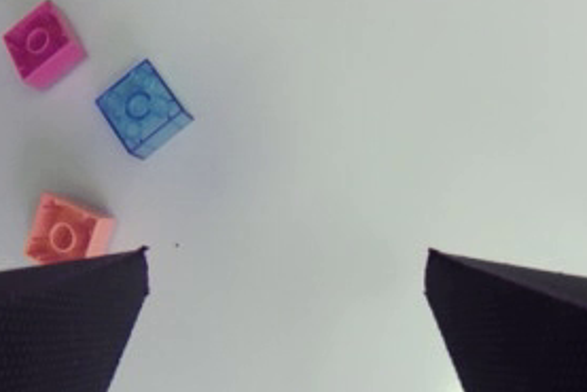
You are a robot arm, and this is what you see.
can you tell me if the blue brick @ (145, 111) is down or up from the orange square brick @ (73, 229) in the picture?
up
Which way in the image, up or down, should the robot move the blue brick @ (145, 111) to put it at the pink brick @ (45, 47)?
up
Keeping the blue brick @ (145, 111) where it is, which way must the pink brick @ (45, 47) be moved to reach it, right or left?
right
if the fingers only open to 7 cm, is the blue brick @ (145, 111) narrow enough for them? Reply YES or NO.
YES.
